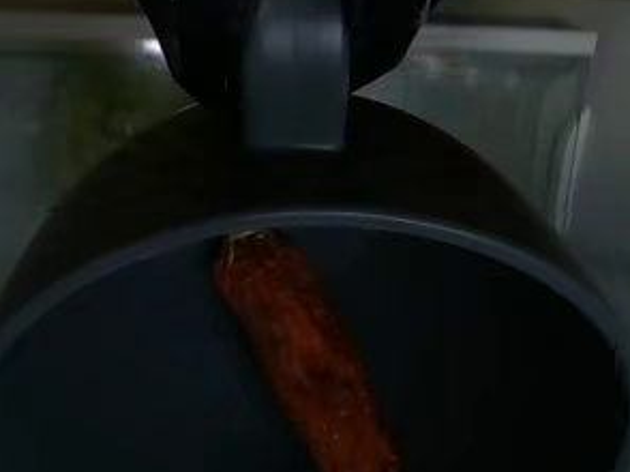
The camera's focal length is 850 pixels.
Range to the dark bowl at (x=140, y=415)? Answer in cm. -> 15.1 cm
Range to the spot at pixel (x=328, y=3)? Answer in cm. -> 8.0 cm
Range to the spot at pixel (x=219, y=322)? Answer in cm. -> 15.7 cm
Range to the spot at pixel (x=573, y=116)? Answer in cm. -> 49.2 cm
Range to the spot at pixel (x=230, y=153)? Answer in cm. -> 8.8 cm
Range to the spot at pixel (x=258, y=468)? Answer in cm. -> 15.8 cm
